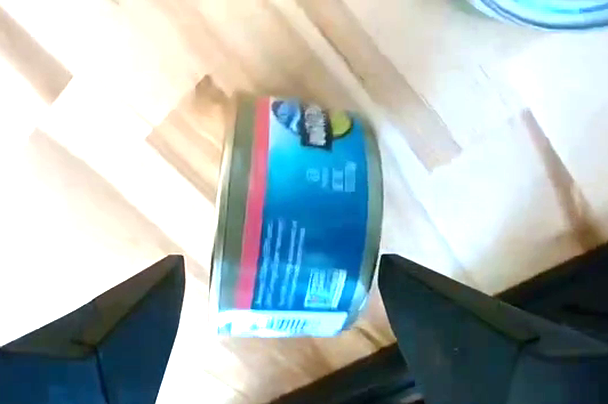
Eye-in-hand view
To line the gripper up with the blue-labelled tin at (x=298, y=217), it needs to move 2mm to the right.
